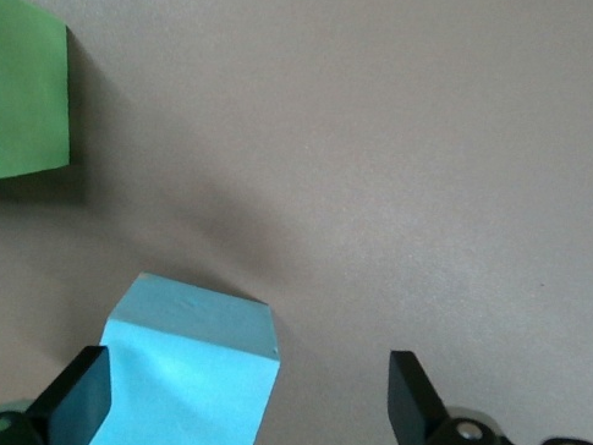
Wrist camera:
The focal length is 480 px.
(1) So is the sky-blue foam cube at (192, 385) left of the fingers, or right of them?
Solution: From what I can see, left.
